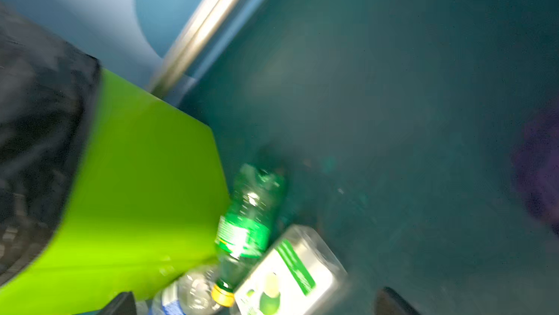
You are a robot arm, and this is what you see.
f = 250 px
To bring the white-capped bottle @ (183, 303) into line with the stationary gripper, toward which side of the picture should it be moved? right
Image-space vertical direction needed to move the green bottle @ (258, 189) onto the white-capped bottle @ (183, 303): up or down? down
is the green bottle @ (258, 189) on the left or right of the robot's hand in this shot? right
moving the gripper 20 inches forward: do the fingertips end up short of the green bottle @ (258, 189)? Reply YES or NO. NO
